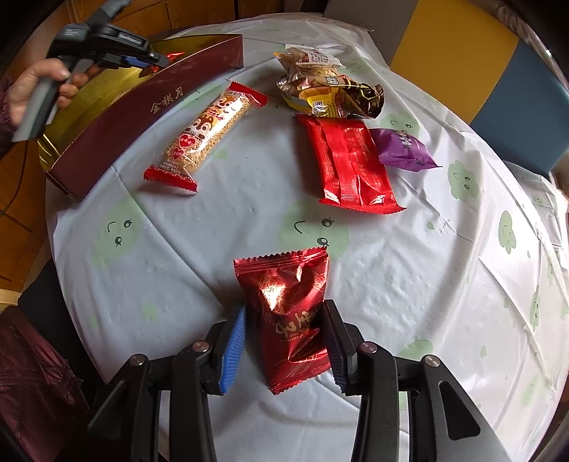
1. Where along the depth axis is the surface at [169, 311], counting from the camera? Tell me briefly.
Approximately 0.120 m.
2. In this picture, how far from the camera is the surface at [176, 173]? Answer in a sentence.
It's about 0.133 m away.
3. What is the Euclidean distance between the surface at [148, 159] and the surface at [176, 173]? Tell me briefly.
Roughly 0.063 m in a straight line.
4. Can you tell how far the surface at [320, 158] is from the camera? Answer in a sentence.
The camera is 0.147 m from the surface at [320, 158].
